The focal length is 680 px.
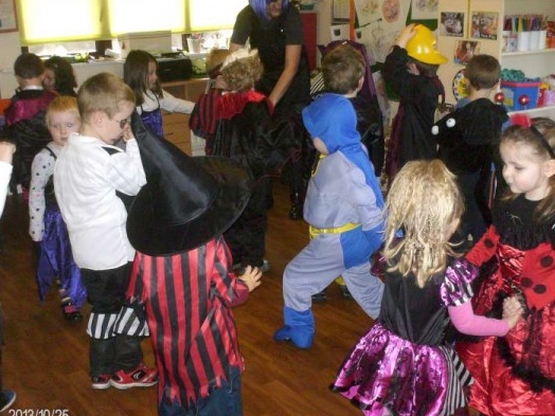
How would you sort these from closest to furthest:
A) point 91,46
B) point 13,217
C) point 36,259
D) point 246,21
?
point 36,259 → point 246,21 → point 13,217 → point 91,46

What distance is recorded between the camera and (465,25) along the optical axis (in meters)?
4.62

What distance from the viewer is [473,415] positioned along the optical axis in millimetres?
2604

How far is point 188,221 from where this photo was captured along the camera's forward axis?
187 cm

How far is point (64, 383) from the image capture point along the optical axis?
2.87 m

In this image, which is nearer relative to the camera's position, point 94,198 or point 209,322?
point 209,322

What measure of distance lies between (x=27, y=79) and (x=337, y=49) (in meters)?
1.71

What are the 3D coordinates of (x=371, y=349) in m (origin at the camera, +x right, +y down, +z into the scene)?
(0.29, 0.44, 2.10)

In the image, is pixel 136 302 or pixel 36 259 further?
pixel 36 259

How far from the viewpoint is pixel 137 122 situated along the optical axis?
1.85m

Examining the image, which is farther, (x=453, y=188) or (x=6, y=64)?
(x=6, y=64)

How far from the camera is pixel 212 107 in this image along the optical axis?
360 cm

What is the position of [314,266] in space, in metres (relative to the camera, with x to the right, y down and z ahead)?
(0.16, 0.25, 2.95)

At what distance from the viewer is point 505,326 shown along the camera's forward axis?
203cm

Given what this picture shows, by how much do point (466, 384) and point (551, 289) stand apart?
15.9 inches

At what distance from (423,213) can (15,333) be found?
2290mm

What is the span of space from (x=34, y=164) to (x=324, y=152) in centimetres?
131

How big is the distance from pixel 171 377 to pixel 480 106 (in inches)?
84.9

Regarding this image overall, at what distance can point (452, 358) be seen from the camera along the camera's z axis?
2079 mm

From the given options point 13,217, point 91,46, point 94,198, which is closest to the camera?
point 94,198

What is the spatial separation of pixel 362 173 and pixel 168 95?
179 cm

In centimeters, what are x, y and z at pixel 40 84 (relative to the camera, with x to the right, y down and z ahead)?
(-131, -68, 373)

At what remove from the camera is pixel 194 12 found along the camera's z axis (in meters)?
6.80
